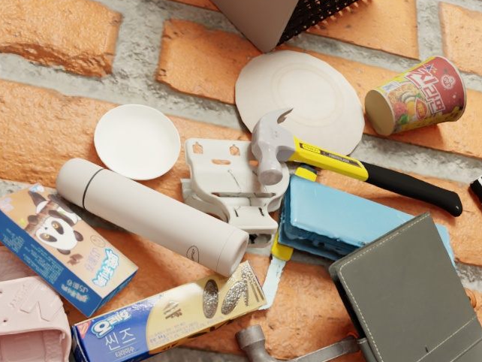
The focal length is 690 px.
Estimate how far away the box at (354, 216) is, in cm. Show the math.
Edges: (290, 177), (413, 218)
Real span: about 16.3 cm
Apparent span = sqrt((413 - 290)^2 + (218 - 177)^2) = 130 px
Depth = focal length * real span / apparent span = 690 * 16.3 / 130 = 86.5 cm
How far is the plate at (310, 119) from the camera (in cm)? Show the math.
Edges: (234, 85), (364, 117)
Real span: about 18.2 cm
Apparent span = sqrt((364 - 234)^2 + (117 - 85)^2) = 134 px
Depth = focal length * real span / apparent span = 690 * 18.2 / 134 = 93.7 cm
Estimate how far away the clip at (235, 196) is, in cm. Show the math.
Edges: (248, 140), (249, 252)
Real span: about 13.5 cm
Apparent span = sqrt((249 - 248)^2 + (252 - 140)^2) = 112 px
Depth = focal length * real span / apparent span = 690 * 13.5 / 112 = 83.2 cm
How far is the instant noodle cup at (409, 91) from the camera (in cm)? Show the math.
Edges: (364, 106), (464, 84)
Real span: about 14.2 cm
Apparent span = sqrt((464 - 364)^2 + (106 - 84)^2) = 102 px
Depth = focal length * real span / apparent span = 690 * 14.2 / 102 = 96.1 cm
